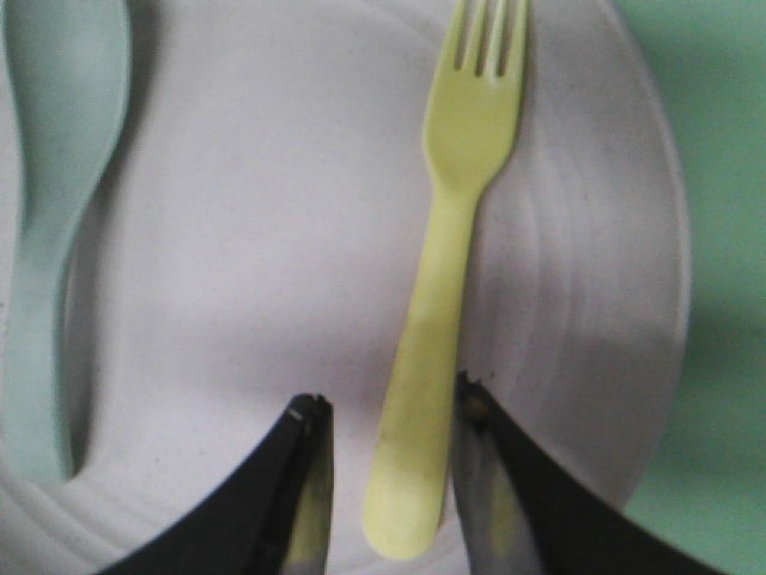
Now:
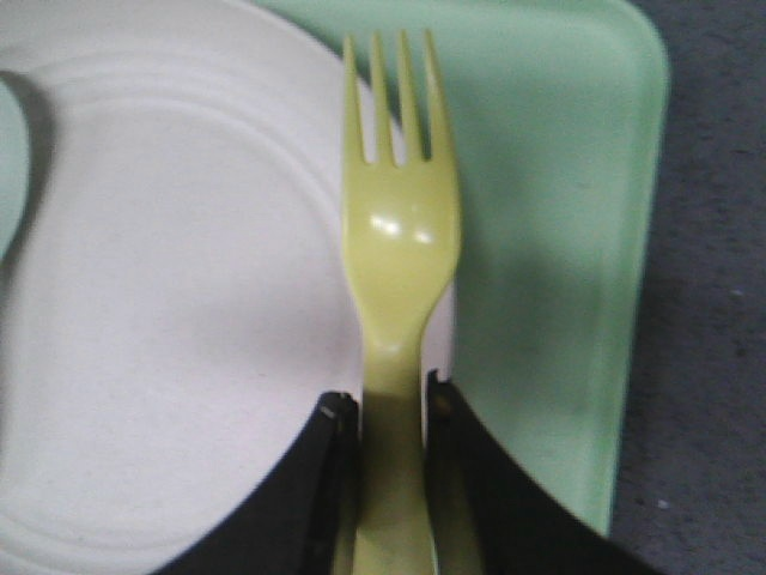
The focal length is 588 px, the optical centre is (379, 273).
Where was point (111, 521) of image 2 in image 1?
hidden
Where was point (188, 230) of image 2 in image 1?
[324, 152]
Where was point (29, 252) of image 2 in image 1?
[132, 175]
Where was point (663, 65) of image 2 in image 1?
out of view
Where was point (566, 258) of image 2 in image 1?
out of view
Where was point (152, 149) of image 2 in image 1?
[282, 46]
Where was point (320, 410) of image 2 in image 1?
on the gripper
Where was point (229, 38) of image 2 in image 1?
out of view
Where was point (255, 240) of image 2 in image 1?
[408, 166]
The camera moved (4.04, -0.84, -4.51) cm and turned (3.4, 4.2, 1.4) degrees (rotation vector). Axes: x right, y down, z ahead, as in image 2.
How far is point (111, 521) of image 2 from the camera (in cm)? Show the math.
Same point in image 1: hidden, so can't triangulate
Depth by eye ~ 21.2 cm
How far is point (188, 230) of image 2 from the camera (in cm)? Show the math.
Same point in image 1: (324, 152)
Lens distortion: small
Without the rotation = (324, 152) rotated by (-3.4, -4.2, -1.4) degrees = (278, 189)
Disparity in x = 278 - 188 = 90 px
Pixels from centre = 278 - 379 = -101 px
Depth = (focal length * move right - pixels from centre * move ahead) / disparity = (588 * 4.04 - (-101) * (-4.51)) / 90 = (2375.52 - 455.51) / 90 = 1920.01 / 90 = 21.3 cm
